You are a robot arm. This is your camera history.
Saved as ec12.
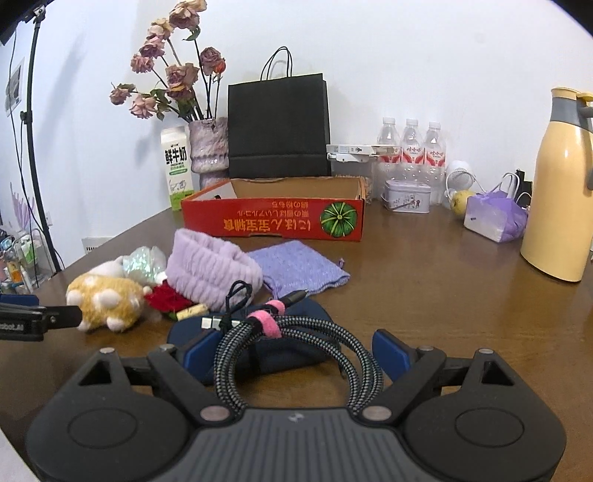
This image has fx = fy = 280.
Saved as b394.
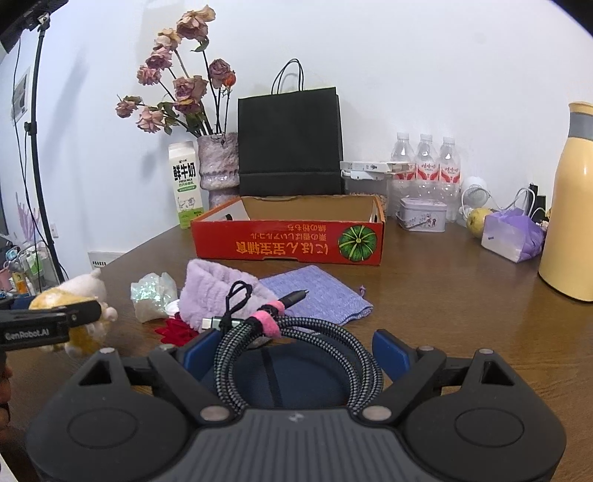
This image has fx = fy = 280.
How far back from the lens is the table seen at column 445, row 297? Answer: Somewhere near 32.2 cm.
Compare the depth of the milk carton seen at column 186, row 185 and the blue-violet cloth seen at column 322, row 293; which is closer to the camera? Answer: The closer one is the blue-violet cloth.
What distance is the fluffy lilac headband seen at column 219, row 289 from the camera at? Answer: Roughly 23.2 cm.
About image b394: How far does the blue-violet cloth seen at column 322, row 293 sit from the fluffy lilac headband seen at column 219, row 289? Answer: Looks like 14.4 cm.
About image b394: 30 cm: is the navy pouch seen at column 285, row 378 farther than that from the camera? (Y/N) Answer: N
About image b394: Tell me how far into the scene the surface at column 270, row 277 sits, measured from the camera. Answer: About 38.7 cm from the camera.
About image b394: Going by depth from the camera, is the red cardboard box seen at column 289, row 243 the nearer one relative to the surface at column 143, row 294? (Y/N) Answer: N
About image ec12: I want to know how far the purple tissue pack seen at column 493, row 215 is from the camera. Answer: Its depth is about 42.5 cm.
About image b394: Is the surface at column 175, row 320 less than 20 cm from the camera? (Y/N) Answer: N
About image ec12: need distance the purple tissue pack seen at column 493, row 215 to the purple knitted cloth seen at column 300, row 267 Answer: They're about 39.3 cm apart.
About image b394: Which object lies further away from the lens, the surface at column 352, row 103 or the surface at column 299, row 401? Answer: The surface at column 352, row 103 lies farther out.
